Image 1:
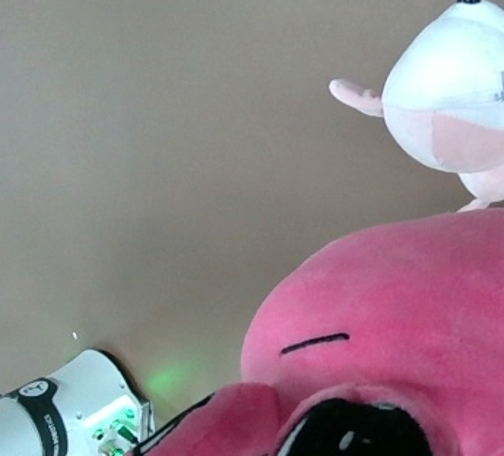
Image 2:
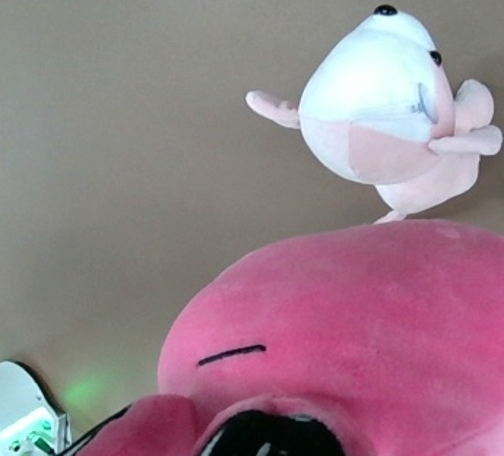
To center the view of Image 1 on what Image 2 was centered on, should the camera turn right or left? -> right
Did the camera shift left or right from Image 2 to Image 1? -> left
